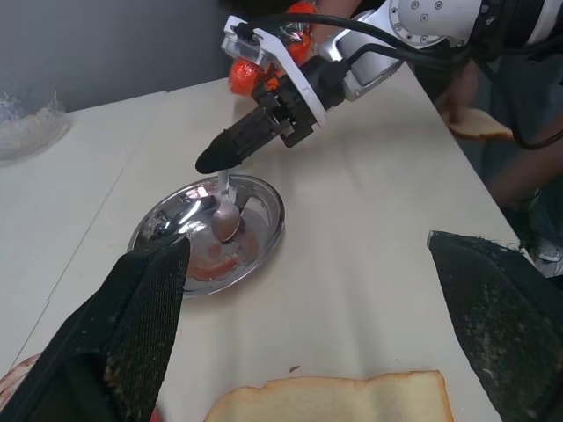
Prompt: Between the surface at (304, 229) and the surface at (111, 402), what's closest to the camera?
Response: The surface at (111, 402)

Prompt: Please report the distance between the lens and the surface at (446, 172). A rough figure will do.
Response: 309 mm

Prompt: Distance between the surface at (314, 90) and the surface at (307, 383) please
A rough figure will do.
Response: 219 mm

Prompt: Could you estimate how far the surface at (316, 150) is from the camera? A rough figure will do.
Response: 375 mm

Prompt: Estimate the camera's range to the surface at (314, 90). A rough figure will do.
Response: 286 mm

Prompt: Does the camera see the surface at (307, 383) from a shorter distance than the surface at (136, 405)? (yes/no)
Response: No

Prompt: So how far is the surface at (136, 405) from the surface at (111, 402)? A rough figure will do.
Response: 8 mm

